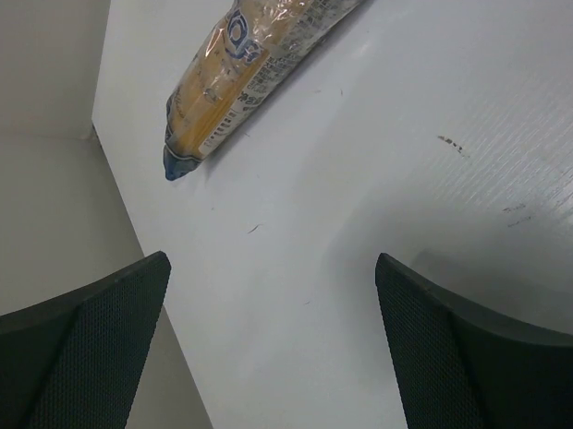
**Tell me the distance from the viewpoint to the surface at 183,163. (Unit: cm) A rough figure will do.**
Somewhere near 27 cm.

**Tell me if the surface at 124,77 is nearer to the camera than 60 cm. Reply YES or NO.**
YES

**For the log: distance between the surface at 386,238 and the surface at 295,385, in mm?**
They're about 117 mm apart.

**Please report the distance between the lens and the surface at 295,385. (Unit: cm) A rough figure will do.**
About 22 cm from the camera.

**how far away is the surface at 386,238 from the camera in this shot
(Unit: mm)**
Maybe 169 mm.

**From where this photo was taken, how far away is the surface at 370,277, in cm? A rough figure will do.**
Close to 18 cm.

